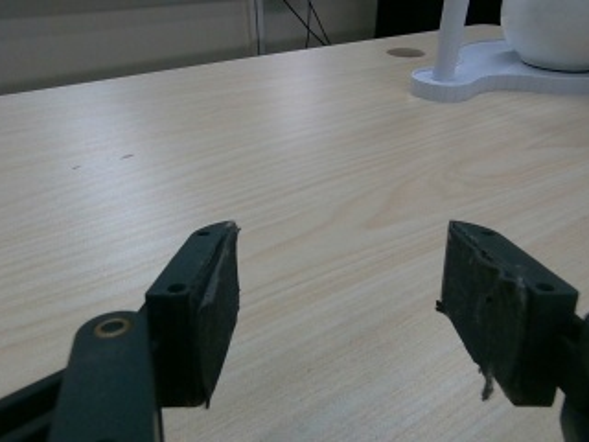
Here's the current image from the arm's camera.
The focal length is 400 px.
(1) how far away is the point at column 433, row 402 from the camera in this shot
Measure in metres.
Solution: Close to 0.130 metres.
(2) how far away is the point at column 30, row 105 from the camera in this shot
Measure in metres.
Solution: Close to 0.360 metres.
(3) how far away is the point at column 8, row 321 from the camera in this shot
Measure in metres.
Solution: Close to 0.162 metres.
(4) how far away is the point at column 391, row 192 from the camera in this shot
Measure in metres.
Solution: Close to 0.235 metres.
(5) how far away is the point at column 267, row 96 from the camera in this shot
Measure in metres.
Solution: Close to 0.372 metres.
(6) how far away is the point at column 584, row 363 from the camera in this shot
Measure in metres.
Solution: Close to 0.062 metres.
